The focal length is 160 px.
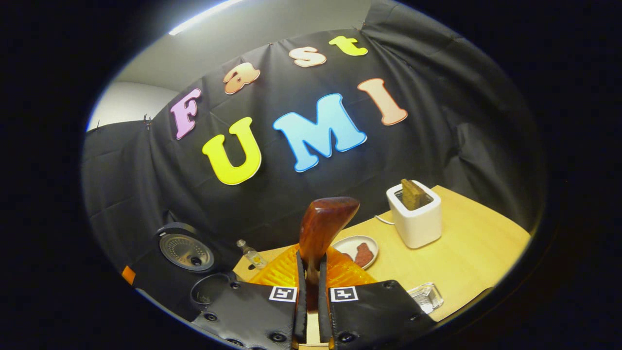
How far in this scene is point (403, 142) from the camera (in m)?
0.685

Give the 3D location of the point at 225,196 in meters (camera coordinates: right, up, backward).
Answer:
(-0.474, -0.107, -0.744)

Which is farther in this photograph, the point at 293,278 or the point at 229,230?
the point at 229,230

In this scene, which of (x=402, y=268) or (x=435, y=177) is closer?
(x=402, y=268)

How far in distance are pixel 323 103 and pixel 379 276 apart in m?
0.815

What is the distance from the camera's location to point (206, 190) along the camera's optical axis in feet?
2.427

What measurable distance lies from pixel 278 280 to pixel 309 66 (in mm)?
987

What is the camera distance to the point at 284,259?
0.335 ft

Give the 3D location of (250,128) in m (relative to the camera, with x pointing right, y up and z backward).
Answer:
(-0.315, 0.291, -0.712)

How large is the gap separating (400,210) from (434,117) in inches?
26.75

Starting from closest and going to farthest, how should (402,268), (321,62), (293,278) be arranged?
(293,278) < (402,268) < (321,62)

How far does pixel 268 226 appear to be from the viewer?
0.769m

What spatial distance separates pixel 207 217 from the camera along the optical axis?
0.755 m

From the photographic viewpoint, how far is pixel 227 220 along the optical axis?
76.1cm

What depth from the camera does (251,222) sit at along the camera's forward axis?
767 mm

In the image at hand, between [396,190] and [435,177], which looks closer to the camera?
[396,190]

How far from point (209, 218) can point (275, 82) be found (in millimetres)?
962

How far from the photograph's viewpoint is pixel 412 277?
0.254 meters

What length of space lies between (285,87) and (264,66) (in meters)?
0.268

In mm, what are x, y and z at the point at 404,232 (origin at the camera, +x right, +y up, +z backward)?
(274, -182, -379)

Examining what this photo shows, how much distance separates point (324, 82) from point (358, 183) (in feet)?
2.053

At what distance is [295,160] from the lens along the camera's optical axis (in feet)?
2.373

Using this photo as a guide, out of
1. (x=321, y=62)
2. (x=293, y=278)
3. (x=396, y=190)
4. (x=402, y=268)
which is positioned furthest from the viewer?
(x=321, y=62)
